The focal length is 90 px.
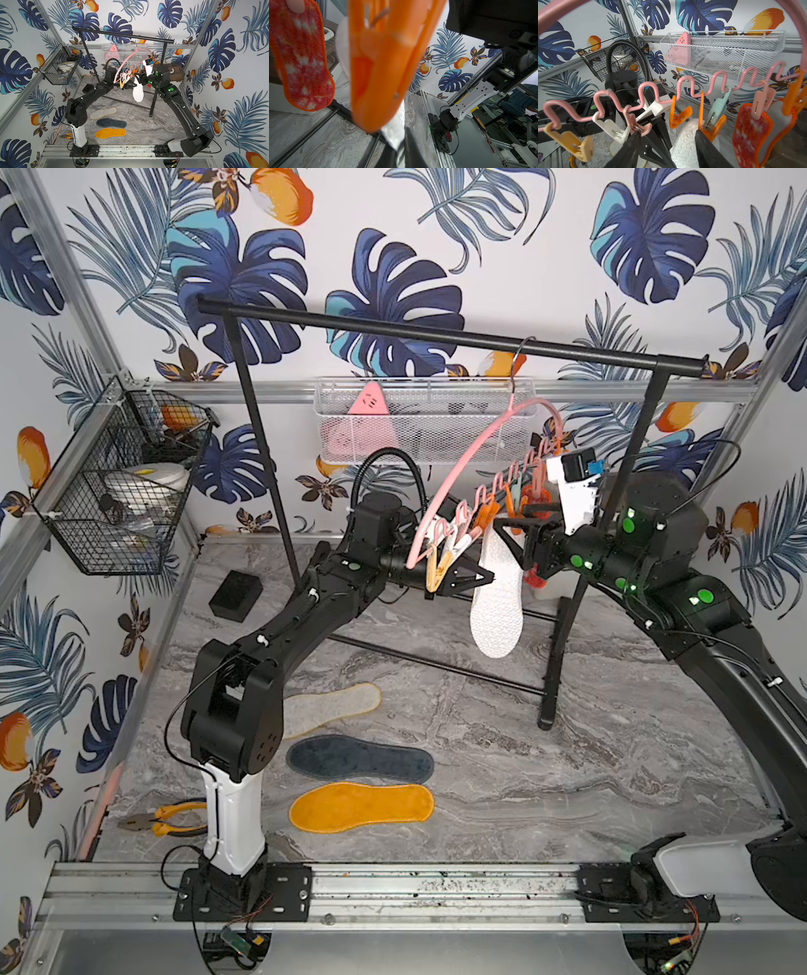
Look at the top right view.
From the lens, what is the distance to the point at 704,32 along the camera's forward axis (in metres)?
0.411

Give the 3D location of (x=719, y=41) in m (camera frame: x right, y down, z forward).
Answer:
(0.195, -0.147, 0.361)

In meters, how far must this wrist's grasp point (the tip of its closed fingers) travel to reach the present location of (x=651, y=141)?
0.113

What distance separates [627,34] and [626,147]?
30.72 inches

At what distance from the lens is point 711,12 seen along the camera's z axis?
0.358 metres

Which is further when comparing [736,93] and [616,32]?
[616,32]

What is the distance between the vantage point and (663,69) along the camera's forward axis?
0.774m

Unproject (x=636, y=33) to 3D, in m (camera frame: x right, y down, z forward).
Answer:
(-0.242, -0.344, 0.709)

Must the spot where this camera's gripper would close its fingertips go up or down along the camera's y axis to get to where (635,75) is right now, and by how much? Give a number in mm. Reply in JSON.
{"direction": "up", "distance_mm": 68}

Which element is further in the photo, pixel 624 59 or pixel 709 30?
pixel 624 59

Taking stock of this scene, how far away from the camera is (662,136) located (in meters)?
0.204

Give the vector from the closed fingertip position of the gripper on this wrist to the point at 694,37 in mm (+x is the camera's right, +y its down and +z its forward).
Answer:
(114, -235, 321)

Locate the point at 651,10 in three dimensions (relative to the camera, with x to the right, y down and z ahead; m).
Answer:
(-0.094, -0.374, 0.528)

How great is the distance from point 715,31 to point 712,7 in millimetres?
78

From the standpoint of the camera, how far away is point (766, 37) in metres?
0.285

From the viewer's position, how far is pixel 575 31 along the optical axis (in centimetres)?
49.5

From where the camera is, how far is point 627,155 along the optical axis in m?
0.063

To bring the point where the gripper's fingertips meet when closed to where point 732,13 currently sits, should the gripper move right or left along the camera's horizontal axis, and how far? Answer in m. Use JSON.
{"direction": "right", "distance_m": 0.219}

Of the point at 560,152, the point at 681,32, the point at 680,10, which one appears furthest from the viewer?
the point at 560,152

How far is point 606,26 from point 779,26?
2.614ft

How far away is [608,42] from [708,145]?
74.7 cm

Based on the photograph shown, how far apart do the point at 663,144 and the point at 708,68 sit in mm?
290

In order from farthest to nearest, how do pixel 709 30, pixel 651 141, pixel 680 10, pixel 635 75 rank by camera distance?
pixel 680 10 > pixel 709 30 > pixel 635 75 > pixel 651 141

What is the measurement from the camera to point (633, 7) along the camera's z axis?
60.1 centimetres

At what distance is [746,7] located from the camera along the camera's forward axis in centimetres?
29.6

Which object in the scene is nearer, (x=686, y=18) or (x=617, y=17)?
(x=686, y=18)

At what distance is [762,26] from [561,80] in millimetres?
908
